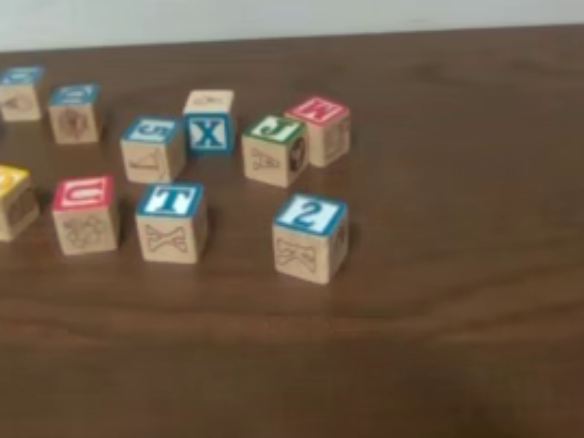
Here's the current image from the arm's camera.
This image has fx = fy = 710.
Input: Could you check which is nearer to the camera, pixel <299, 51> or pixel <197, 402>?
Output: Pixel <197, 402>.
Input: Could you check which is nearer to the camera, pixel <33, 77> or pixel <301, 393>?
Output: Pixel <301, 393>.
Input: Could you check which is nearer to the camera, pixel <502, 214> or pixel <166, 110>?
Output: Pixel <502, 214>.
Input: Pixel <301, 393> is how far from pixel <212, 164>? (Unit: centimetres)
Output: Around 19 cm.
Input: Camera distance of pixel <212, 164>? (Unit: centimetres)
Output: Around 45 cm.
